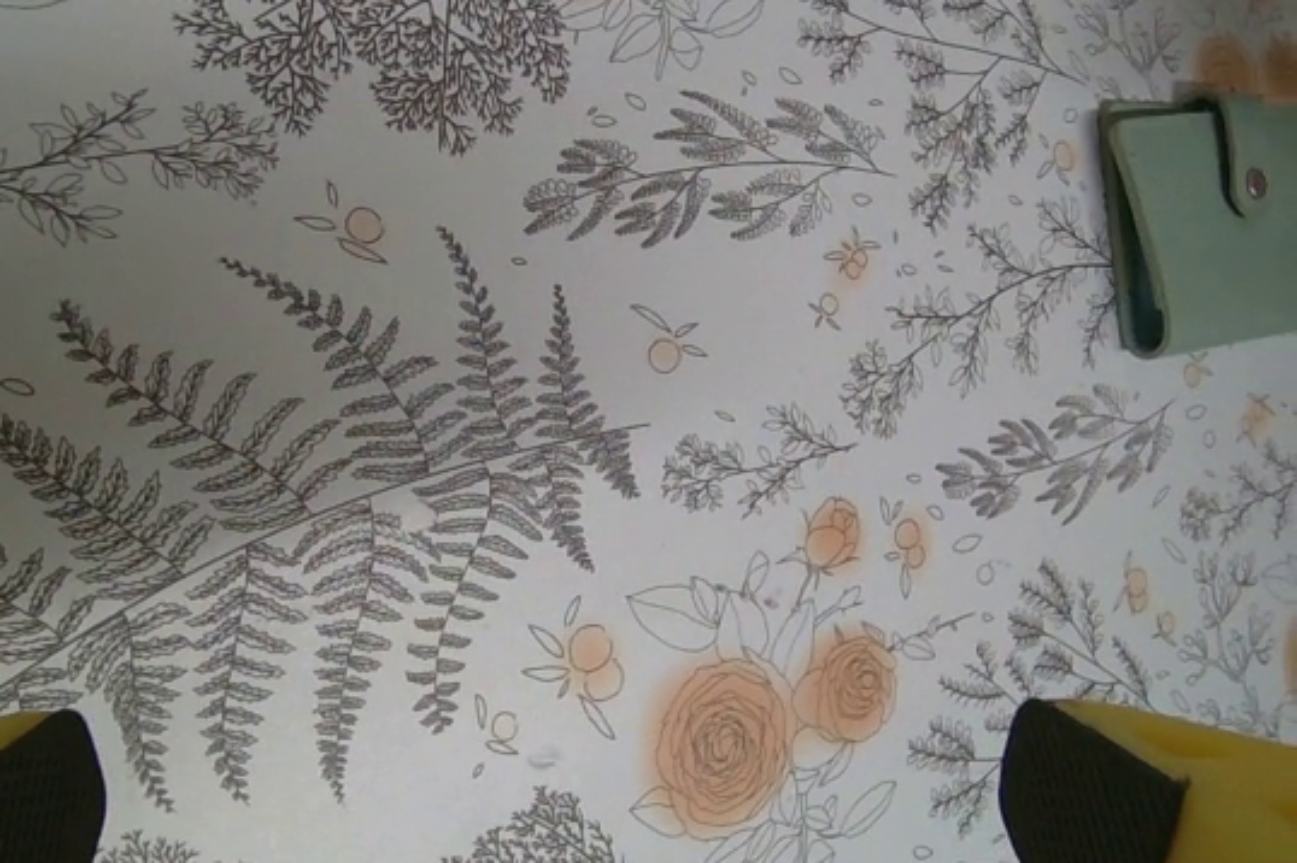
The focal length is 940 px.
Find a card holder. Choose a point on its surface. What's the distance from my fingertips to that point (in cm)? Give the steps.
Where the fingertips would meet: pixel (551, 747), depth ≈ 9.4 cm
Card holder: pixel (1201, 222), depth ≈ 29.5 cm
Forward = object depth − fingertip depth = 29.5 − 9.4 = 20.1 cm
Right of the fingertips ≈ 21.0 cm
Down from the fingertips ≈ -9.2 cm
Distance = √(forward² + right² + down²) = √(20.1² + 21.0² + (-9.2)²) = 30.5 cm
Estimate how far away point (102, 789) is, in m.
0.093
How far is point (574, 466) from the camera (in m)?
0.202
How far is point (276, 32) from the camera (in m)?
0.178
